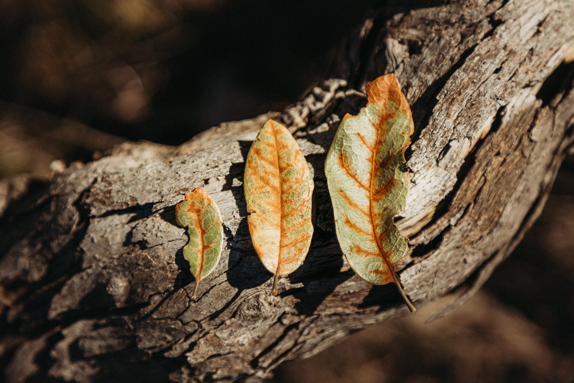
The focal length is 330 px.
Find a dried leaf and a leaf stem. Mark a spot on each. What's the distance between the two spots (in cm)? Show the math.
Dried leaf: pixel (371, 182), depth ≈ 8.7 cm
Leaf stem: pixel (401, 291), depth ≈ 8.6 cm
Gap across the image ≈ 3.0 cm
Depth gap = 8.7 - 8.6 = 0.1 cm
Total distance = √(gap across the image² + depth gap²) = √(3.0² + 0.1²) = 3.0 cm
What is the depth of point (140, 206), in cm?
10.1
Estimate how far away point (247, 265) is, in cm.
9.5
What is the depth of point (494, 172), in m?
0.101
